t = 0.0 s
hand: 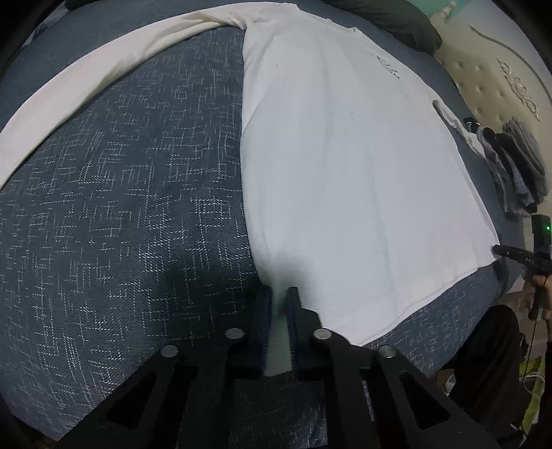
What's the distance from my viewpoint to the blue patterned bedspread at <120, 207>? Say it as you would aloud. Twelve centimetres.
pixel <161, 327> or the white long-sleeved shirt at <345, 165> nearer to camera Pixel <161, 327>.
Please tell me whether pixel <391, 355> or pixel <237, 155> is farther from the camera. Pixel <237, 155>.
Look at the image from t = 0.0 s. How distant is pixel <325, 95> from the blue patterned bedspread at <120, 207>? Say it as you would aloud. Twenty-three centimetres.
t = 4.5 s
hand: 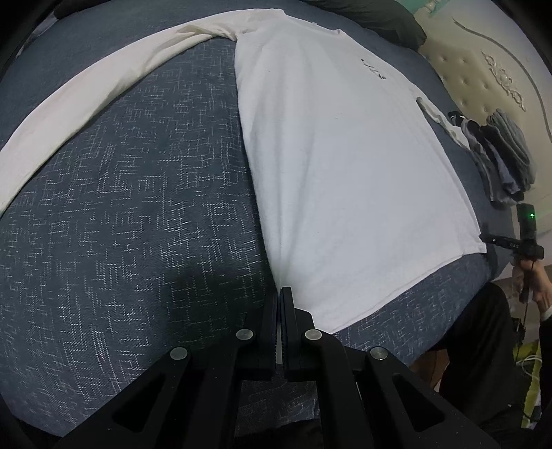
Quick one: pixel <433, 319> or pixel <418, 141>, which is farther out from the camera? Pixel <418, 141>.
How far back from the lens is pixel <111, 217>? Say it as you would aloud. Fourteen centimetres.
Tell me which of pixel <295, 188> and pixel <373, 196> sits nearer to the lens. Pixel <295, 188>.
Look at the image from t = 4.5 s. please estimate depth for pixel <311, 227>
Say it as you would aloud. Eighteen centimetres.
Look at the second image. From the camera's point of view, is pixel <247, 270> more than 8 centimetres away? Yes.
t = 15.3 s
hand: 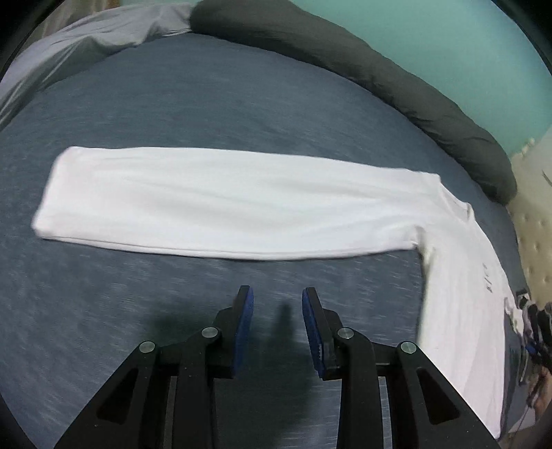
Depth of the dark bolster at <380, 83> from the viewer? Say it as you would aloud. Sixty-two centimetres.
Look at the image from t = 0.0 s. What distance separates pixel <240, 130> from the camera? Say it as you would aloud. Seventeen centimetres.
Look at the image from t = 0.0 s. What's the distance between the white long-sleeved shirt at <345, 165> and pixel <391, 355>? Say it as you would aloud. Sixteen centimetres.
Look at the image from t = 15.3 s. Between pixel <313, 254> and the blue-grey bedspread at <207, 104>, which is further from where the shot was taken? The blue-grey bedspread at <207, 104>.
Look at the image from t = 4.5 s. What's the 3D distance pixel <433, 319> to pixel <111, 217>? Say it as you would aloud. Thirty-eight centimetres.
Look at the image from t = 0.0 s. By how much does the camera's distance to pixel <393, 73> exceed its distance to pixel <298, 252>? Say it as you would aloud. Sixteen centimetres.
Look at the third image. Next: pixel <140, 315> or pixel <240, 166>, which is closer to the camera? Pixel <140, 315>.
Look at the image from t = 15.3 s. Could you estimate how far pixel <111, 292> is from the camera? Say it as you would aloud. Thirteen centimetres.
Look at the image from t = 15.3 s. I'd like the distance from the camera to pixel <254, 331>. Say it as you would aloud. Sixteen centimetres.
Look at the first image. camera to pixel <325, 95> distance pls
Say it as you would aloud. Twenty centimetres.
